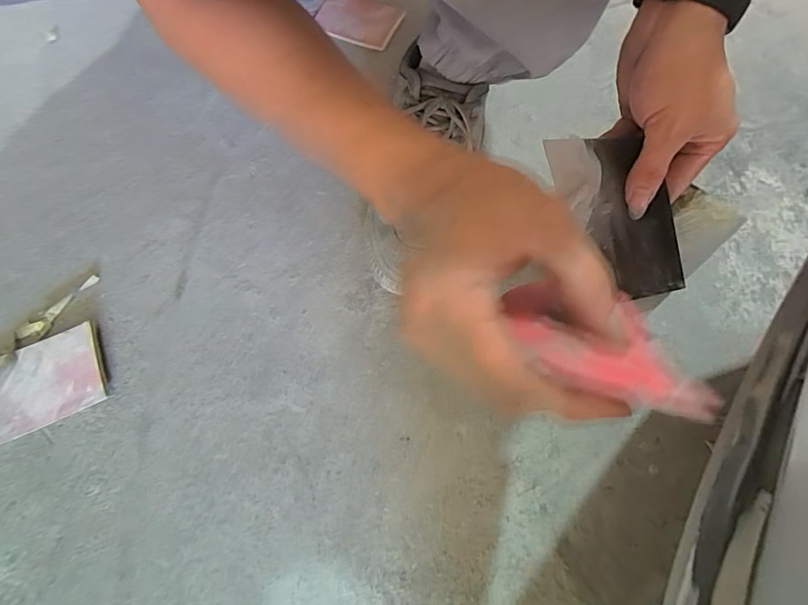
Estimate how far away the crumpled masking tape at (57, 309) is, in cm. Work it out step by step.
Opposite edges: (16, 343), (100, 276)
Actual size ~ 9.9 cm
Size in the image = sqrt((100 - 16)**2 + (343 - 276)**2) = 107 px
Focal length ~ 430 px
Distance = focal length * actual size / size in the image = 430 * 9.9 / 107 = 39.8 cm
